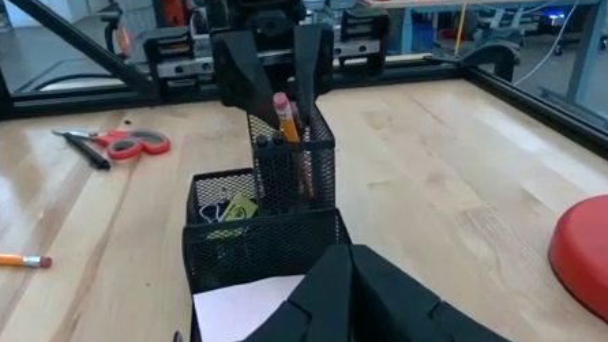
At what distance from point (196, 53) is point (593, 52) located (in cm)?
283.3

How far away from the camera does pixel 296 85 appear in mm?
296

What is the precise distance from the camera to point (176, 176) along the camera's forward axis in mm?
453

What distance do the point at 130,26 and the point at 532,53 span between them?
295.0 centimetres

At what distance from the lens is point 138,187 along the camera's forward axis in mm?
438

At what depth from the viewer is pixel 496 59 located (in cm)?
71.7

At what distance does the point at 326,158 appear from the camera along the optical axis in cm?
27.7

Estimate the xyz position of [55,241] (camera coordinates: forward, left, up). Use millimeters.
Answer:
(361, 206, -59)

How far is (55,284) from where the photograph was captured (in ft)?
1.031

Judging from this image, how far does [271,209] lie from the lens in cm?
28.9

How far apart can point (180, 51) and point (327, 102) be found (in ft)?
1.085

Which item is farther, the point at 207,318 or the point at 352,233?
the point at 352,233

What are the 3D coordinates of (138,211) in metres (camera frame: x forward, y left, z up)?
(0.397, 0.150, -0.037)

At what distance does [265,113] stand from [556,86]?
3151mm

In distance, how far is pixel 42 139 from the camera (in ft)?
1.823

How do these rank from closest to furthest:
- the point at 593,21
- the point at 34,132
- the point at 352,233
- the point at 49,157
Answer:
the point at 352,233 → the point at 49,157 → the point at 34,132 → the point at 593,21

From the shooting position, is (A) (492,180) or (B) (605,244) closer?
(B) (605,244)
